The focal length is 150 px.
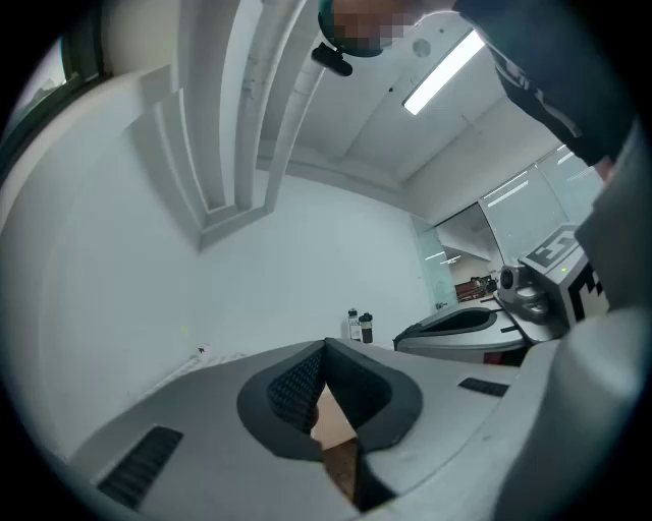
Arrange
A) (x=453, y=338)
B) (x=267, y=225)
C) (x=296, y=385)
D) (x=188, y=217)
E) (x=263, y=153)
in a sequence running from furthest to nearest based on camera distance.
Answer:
(x=263, y=153) > (x=267, y=225) > (x=188, y=217) > (x=453, y=338) > (x=296, y=385)

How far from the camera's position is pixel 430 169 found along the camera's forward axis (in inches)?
95.25

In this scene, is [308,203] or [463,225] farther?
[463,225]

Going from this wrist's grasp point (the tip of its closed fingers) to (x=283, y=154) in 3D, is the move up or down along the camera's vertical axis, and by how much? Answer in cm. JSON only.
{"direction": "up", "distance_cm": 68.3}

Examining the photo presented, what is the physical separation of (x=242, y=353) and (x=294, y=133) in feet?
4.395

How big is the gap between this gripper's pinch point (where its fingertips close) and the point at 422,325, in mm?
99

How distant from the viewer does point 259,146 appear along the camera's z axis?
1.637 metres

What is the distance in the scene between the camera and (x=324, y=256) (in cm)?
133.9

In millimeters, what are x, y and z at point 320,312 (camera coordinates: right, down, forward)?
(-50, 411, 1146)

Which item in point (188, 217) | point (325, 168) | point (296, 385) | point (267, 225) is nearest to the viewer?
point (296, 385)

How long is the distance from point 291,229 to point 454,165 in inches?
120.67

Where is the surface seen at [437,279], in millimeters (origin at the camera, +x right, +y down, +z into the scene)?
(1711, 302, 2063)

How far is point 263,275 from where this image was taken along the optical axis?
3.468 ft

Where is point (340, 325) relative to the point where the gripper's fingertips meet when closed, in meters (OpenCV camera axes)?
(0.104, 0.478, 1.073)

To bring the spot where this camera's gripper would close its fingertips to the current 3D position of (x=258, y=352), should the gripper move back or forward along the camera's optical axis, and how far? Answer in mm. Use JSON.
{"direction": "forward", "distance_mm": 751}

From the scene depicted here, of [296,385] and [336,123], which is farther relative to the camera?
[336,123]

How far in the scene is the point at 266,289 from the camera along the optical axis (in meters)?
1.033

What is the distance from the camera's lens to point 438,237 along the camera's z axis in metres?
2.491

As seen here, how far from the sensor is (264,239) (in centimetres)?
115.1

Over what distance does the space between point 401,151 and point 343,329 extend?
3.047 m

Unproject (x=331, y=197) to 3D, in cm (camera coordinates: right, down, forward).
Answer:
(5.3, -70.1, 165.4)

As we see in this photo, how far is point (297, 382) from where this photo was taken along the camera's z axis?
7.0cm

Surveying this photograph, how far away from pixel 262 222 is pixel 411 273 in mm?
1812

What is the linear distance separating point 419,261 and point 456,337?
230.5cm

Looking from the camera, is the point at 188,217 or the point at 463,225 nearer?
the point at 188,217

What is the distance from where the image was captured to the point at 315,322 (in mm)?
1103

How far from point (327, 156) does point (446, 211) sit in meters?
2.258
